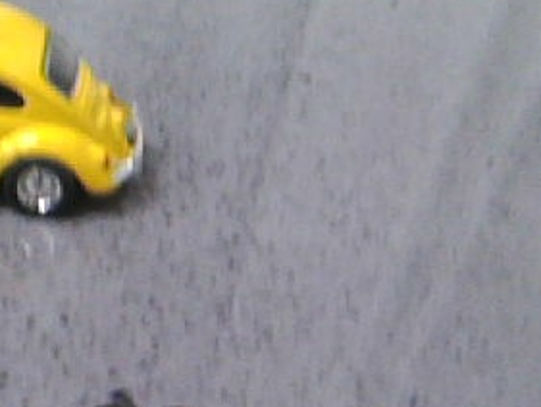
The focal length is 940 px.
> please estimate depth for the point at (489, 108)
roughly 0.34 m
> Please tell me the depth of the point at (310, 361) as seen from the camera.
roughly 0.21 m
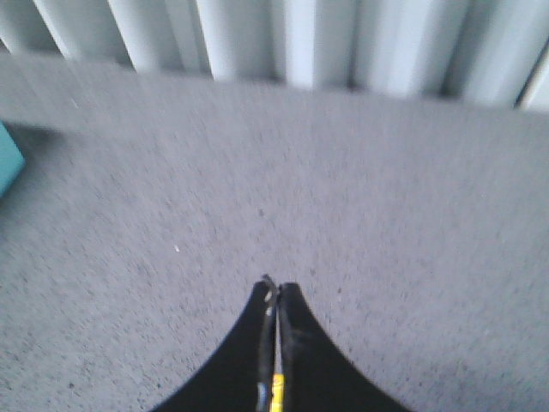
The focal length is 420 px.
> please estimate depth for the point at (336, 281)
roughly 0.41 m
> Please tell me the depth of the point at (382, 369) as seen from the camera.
roughly 0.36 m
